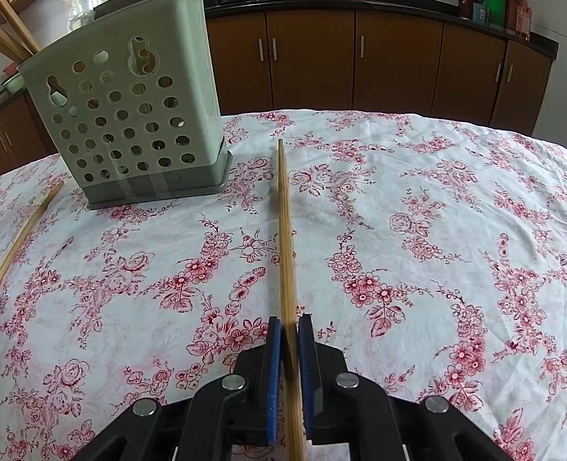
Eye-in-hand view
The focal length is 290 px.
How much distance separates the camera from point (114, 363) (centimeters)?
About 11.3 centimeters.
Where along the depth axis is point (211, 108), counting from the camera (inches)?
I'd say 6.9 inches.
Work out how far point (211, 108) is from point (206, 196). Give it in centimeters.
~6.1 centimeters
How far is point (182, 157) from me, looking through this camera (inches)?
It's 7.1 inches away.
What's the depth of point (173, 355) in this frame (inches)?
Looks like 4.6 inches.
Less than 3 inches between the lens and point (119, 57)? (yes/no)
no
